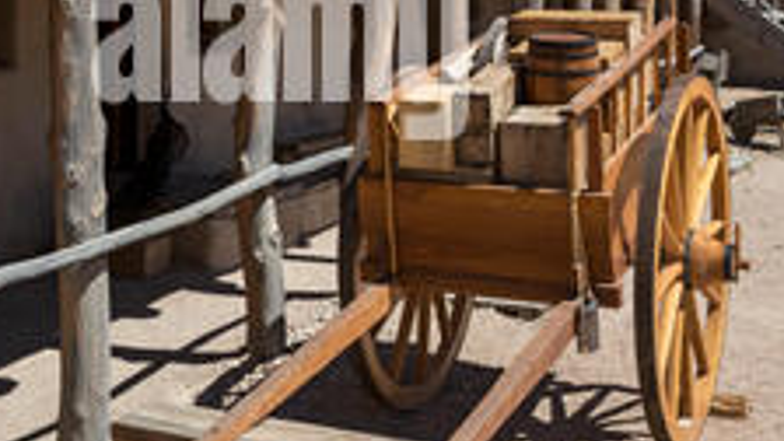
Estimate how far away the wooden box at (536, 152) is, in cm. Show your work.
Edges: (532, 106), (532, 187)
Actual size ≈ 31.5 cm
Size in pixels = 187 - 106 = 81 px
Focal length ≈ 1330 px
Distance = focal length · actual size / size in pixels = 1330 · 31.5 / 81 = 517.2 cm
